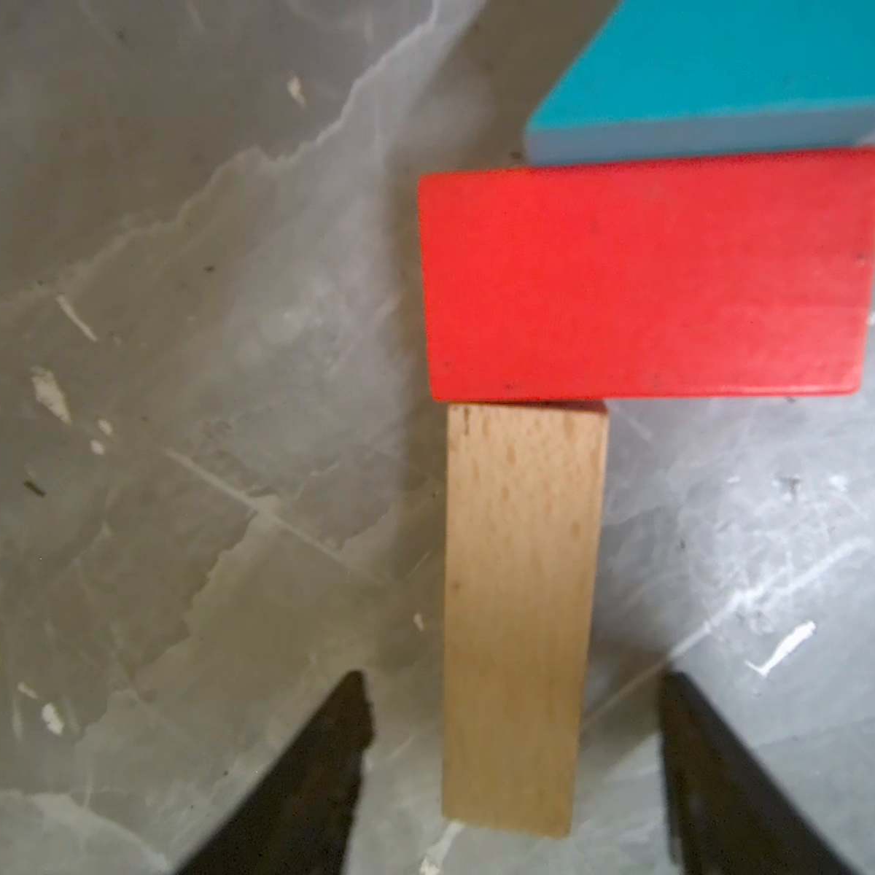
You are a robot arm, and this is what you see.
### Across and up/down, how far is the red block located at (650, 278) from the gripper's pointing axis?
2.0 cm to the right and 7.5 cm up

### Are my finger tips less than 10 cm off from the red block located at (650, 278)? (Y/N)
Y

